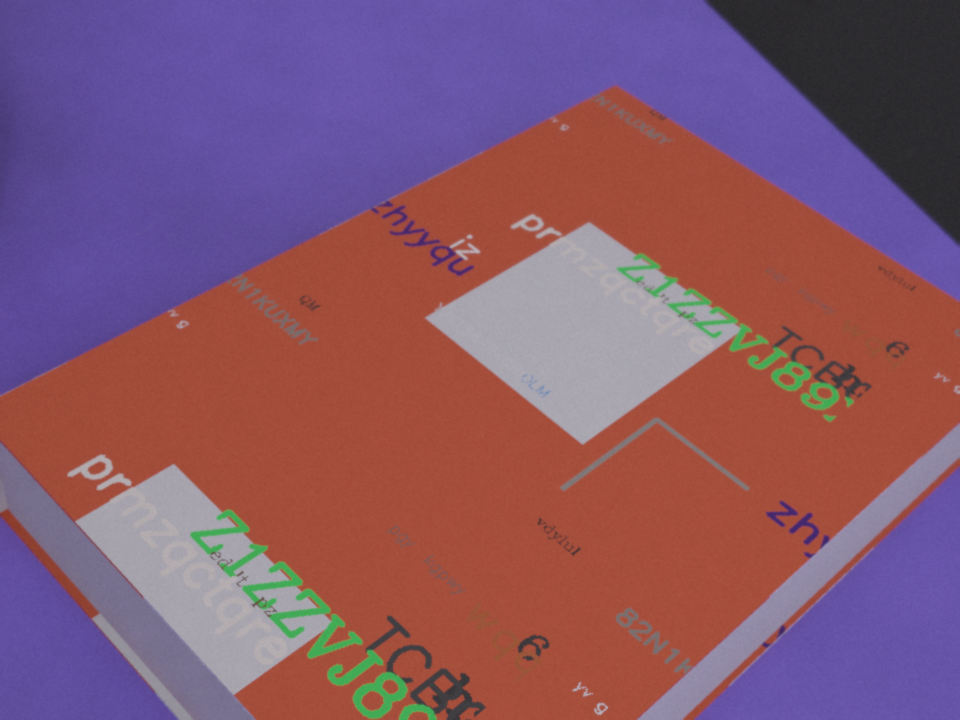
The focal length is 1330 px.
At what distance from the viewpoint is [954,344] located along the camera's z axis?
1.037 ft

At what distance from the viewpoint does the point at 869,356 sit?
1.017 feet

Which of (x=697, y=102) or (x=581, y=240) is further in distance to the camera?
(x=697, y=102)

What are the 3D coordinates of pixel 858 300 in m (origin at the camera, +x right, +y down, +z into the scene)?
(0.092, -0.014, 0.324)

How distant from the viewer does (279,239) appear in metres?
0.367

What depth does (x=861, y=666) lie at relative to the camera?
11.41 inches

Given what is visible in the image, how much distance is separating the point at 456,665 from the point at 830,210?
22.3 centimetres

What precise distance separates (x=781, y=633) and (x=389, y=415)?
0.099 m

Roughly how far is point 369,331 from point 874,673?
133 mm

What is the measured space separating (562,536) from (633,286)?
79 mm

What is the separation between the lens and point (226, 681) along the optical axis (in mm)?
232

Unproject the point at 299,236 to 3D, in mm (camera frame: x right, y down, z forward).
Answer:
(-50, -34, 369)

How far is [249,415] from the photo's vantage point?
27.6 centimetres

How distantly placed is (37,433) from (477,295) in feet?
0.336

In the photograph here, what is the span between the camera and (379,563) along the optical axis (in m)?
0.254

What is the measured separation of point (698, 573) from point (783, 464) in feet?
0.122

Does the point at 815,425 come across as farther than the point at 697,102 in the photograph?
No

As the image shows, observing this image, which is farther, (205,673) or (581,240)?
(581,240)

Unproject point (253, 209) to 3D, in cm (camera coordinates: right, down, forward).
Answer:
(-6.4, -4.2, 37.5)

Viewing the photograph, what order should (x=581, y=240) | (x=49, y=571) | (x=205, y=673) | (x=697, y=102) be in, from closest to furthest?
1. (x=205, y=673)
2. (x=49, y=571)
3. (x=581, y=240)
4. (x=697, y=102)

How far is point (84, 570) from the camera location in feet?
0.888

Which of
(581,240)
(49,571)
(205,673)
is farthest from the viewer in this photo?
(581,240)

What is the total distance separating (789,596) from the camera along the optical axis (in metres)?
0.281
